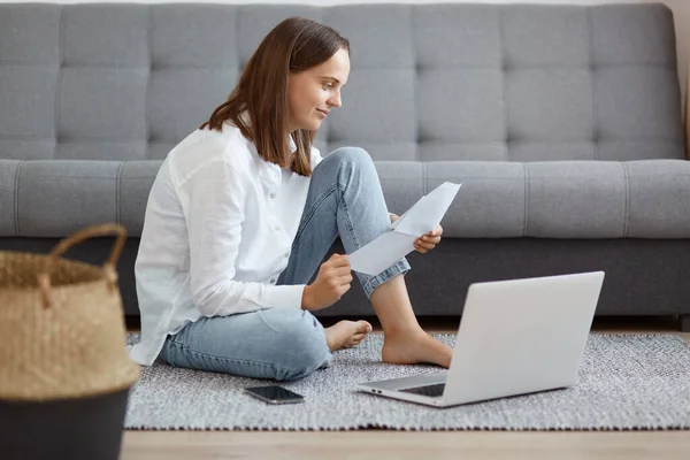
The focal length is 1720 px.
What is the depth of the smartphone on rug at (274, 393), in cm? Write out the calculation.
Opposite edges: (248, 395), (301, 395)
Physical size ≈ 9.8 cm
Size in pixels = 301 - 248 = 53 px
Depth = focal length · physical size / size in pixels = 1720 · 9.8 / 53 = 318.0 cm
